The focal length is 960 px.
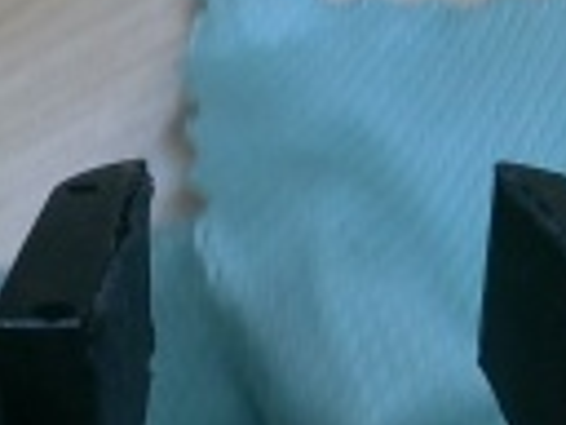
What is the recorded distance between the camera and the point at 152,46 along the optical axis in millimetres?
188

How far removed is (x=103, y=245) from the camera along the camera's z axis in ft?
0.282

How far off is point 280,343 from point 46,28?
7.7 centimetres

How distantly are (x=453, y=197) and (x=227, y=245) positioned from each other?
0.146 feet

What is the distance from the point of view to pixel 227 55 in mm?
190

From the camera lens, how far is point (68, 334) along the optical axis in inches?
2.90

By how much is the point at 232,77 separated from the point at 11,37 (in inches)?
1.72

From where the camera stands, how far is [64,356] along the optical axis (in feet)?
0.243

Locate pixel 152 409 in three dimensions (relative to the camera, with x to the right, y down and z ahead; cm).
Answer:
(-2.2, 3.2, 15.7)

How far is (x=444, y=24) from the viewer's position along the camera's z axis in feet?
0.663

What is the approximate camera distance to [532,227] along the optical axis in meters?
0.093

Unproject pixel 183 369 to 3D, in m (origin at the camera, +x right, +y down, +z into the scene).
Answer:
(-0.017, 0.026, 0.161)

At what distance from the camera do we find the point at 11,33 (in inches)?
7.23

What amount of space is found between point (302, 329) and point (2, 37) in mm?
81

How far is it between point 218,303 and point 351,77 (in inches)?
2.18

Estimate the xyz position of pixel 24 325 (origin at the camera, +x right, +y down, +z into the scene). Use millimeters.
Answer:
(-20, 9, 73)

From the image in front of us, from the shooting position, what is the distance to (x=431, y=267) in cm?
17.7
